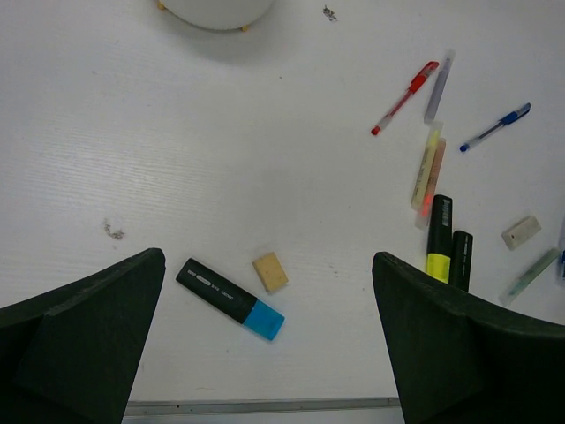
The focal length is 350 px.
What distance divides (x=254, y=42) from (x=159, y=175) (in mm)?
186

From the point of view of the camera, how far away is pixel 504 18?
0.509 metres

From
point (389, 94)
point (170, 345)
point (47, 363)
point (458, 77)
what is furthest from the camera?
point (458, 77)

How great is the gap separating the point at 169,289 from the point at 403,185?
278mm

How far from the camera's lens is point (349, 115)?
0.398 m

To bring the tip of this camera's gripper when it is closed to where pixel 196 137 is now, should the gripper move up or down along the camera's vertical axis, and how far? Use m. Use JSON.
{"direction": "up", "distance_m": 0.097}

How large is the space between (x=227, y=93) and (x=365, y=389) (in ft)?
1.094

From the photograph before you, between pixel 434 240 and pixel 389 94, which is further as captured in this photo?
pixel 389 94

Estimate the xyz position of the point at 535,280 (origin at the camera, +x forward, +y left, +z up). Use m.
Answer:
(0.426, -0.321, -0.079)

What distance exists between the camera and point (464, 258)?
386 mm

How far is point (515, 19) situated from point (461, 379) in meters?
0.636

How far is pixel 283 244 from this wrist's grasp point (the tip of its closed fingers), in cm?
19.7

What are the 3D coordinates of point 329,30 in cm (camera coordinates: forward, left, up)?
(41.5, -6.2, 22.7)

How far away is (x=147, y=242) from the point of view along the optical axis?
1.021 feet

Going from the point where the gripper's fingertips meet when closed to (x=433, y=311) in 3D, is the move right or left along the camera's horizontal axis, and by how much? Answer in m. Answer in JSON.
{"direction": "right", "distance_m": 0.046}

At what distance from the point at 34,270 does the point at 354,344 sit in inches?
11.70

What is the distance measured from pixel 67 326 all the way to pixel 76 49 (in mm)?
340

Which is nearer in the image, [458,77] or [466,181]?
[466,181]

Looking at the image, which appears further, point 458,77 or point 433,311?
point 458,77

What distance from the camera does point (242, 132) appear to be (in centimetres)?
35.8

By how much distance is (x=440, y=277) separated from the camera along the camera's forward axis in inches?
14.69

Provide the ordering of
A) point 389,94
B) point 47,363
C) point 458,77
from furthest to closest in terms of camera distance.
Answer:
point 458,77
point 389,94
point 47,363

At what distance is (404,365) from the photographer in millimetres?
111

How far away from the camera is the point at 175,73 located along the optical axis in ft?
1.149

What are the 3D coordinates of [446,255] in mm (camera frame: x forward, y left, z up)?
(379, -185, -42)

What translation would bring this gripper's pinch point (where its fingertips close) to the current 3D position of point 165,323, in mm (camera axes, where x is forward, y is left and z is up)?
(153, 94, -76)

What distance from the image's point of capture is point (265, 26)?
392 mm
